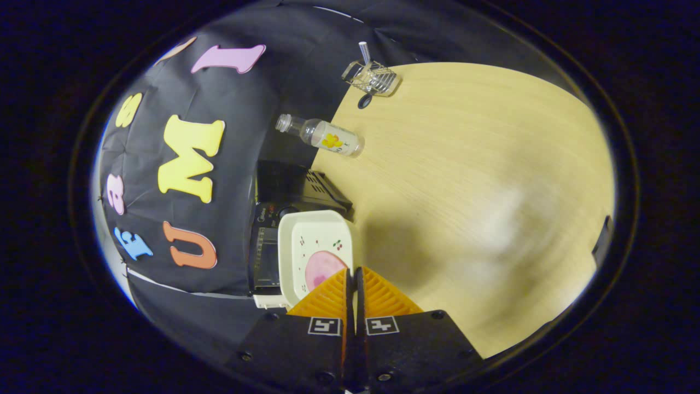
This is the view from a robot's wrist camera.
**What depth does the camera see the point at (412, 258) at?**
24.2 cm

**Depth reading at the food seen at (321, 269)?**
17.6 cm

**Find the depth of the dish seen at (314, 235).**
19.6 cm

**What's the depth of the point at (390, 314) in this frame?**
7.5 cm

**Need to know the nearer one: the wooden tabletop seen at (481, 180) or the point at (226, 300).**
The wooden tabletop seen at (481, 180)

**Which is at less depth: the point at (318, 237) or the point at (359, 211)?**
The point at (318, 237)

